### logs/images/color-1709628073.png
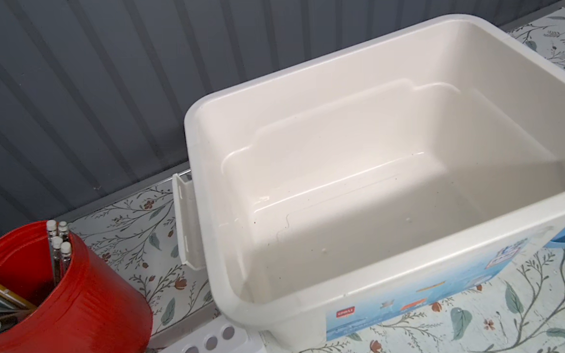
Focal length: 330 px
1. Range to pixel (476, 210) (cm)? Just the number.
40.6
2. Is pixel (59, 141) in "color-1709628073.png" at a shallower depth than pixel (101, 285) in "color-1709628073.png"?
No
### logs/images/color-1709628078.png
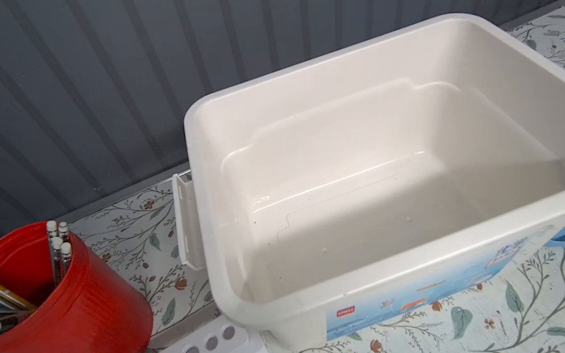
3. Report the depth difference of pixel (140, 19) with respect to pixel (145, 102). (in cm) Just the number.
-6.7
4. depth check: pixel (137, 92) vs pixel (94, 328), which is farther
pixel (137, 92)
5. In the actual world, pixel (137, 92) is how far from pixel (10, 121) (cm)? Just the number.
16.4
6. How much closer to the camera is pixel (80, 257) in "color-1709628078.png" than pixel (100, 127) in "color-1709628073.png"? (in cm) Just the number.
20.1
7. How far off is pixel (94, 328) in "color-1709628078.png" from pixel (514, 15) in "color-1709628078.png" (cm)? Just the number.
86.0
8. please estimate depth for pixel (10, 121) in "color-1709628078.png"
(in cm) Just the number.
41.9
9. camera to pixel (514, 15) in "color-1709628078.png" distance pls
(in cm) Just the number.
68.2
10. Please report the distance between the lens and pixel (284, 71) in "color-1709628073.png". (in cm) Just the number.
35.5
